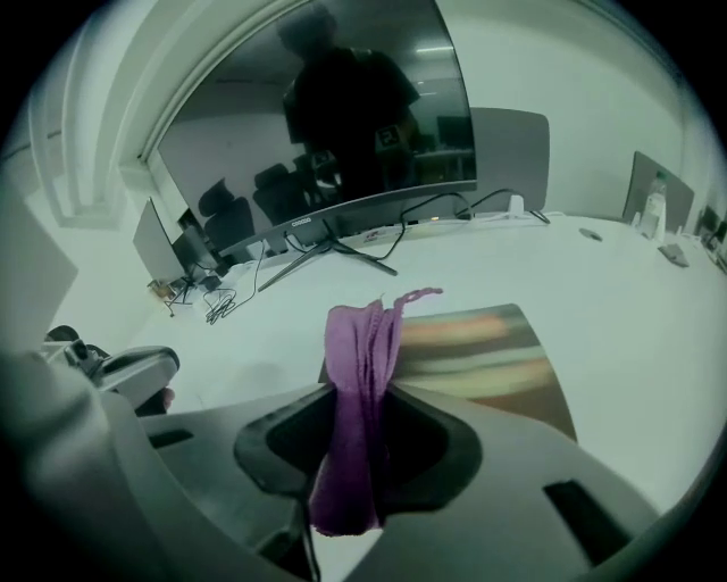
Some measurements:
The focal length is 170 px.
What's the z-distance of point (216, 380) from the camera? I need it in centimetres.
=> 21.3 cm
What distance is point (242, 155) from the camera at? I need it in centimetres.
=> 21.0 cm
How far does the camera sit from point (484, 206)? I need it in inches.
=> 12.6 in
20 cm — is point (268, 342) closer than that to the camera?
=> no
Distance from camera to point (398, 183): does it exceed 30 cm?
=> no
